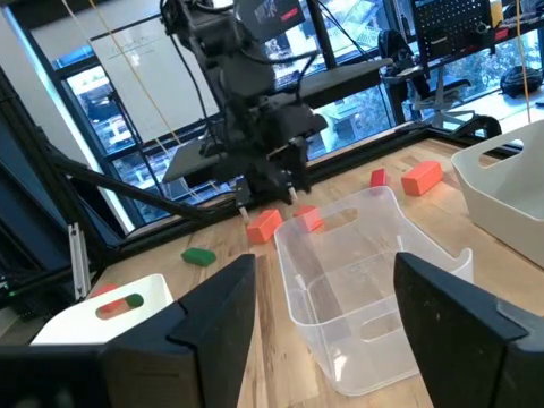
The spot at column 283, row 112 lies at roughly 49 centimeters from the camera.
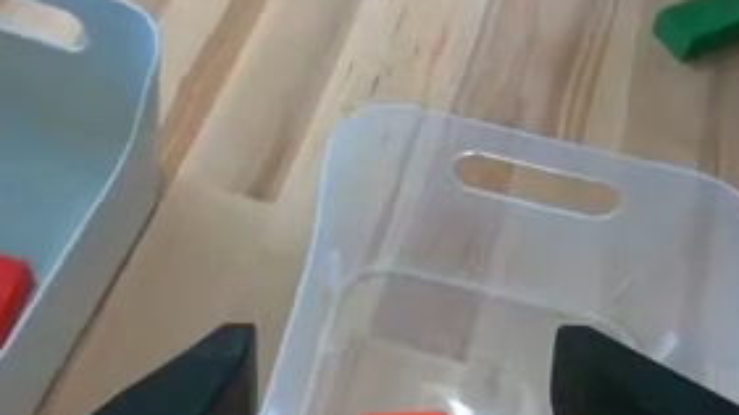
The spot at column 72, row 269 lies at roughly 27 centimeters from the camera.
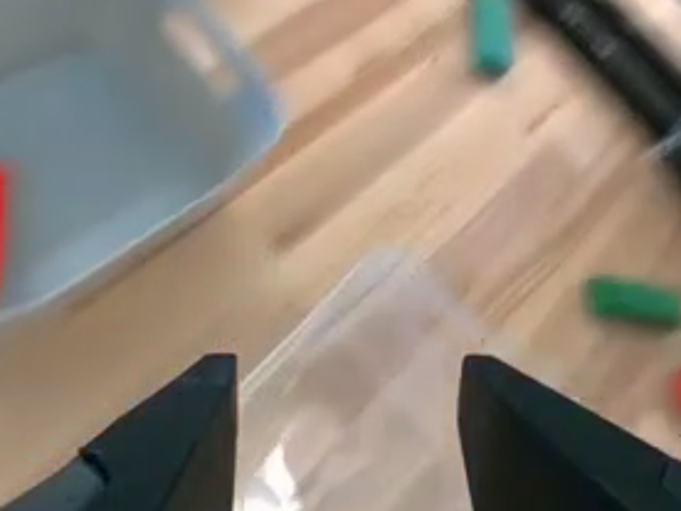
The spot at column 304, row 403 lies at roughly 42 centimeters from the camera.
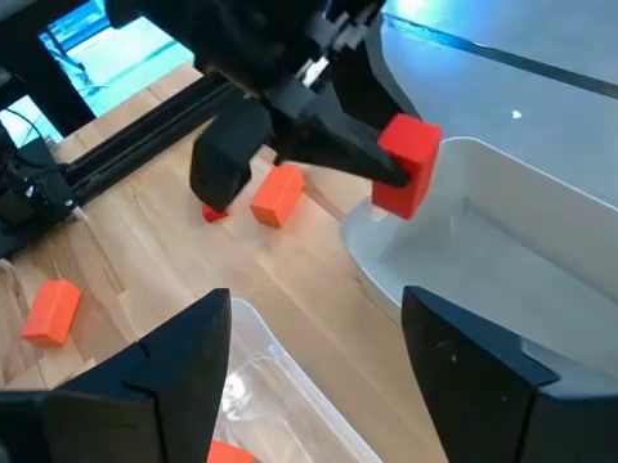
The spot at column 131, row 234 lies at roughly 47 centimeters from the camera.
